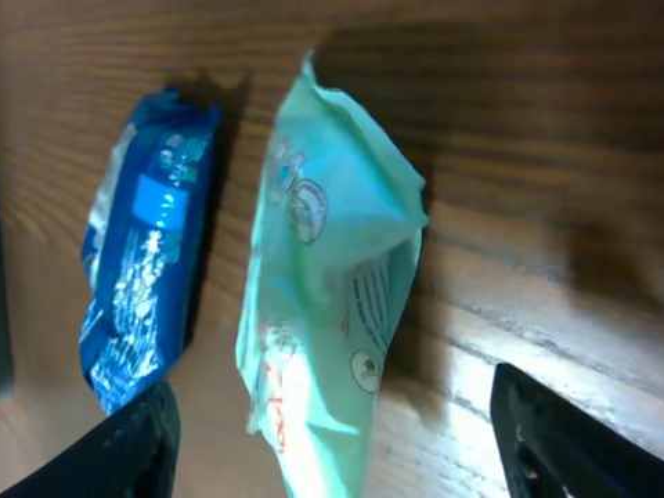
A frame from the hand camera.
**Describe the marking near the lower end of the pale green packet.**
It has red lettering printed on it.

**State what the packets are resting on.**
The packets are resting on a brown wooden surface.

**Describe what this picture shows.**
A pale green packet with printed markings and a smaller, shiny blue packet lie on a brown wooden surface, with the dark tips of a gripper at the bottom edge.

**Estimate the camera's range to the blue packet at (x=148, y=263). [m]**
It's about 0.181 m away.

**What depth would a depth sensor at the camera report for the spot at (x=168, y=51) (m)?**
Roughly 0.197 m.

